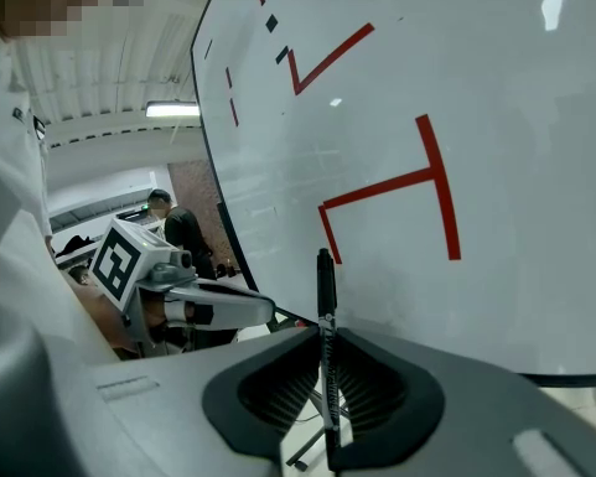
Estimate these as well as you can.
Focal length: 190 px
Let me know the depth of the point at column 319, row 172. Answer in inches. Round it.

8 inches

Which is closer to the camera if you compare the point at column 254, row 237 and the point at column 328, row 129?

the point at column 328, row 129

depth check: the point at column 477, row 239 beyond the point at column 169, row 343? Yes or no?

no

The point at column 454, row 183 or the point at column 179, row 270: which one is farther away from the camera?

the point at column 179, row 270

